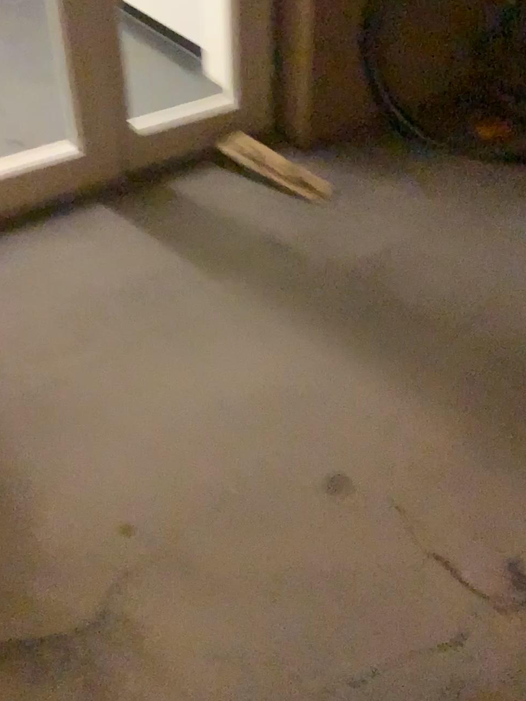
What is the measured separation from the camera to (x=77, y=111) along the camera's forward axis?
8.00ft

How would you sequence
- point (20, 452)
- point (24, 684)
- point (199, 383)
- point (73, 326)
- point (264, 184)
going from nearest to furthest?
point (24, 684) < point (20, 452) < point (199, 383) < point (73, 326) < point (264, 184)

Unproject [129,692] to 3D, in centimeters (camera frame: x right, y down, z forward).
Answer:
(-21, 55, 139)

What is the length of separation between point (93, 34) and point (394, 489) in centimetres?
150

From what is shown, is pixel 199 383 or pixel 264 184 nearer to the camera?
pixel 199 383

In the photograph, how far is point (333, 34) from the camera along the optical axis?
260cm

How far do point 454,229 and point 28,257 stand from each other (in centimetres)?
116

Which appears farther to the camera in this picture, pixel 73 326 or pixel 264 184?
pixel 264 184

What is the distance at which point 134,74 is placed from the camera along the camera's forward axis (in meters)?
3.33

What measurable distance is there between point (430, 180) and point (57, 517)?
5.08 feet

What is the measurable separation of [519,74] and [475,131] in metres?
0.53

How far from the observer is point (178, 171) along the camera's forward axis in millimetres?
2652

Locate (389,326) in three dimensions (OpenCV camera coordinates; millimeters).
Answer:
(303, -57, 2081)

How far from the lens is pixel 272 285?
2175mm

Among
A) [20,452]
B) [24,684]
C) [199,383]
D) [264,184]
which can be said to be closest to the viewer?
[24,684]

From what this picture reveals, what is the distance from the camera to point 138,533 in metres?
1.63

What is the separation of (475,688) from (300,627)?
30 centimetres

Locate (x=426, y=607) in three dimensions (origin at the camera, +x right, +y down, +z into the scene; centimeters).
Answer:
(28, 44, 151)

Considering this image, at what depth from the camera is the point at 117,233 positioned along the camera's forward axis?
2.30 metres

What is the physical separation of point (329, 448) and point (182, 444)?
0.30 meters

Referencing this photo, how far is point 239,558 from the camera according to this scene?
62.5 inches

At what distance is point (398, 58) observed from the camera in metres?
2.66

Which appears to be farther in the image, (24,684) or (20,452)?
(20,452)
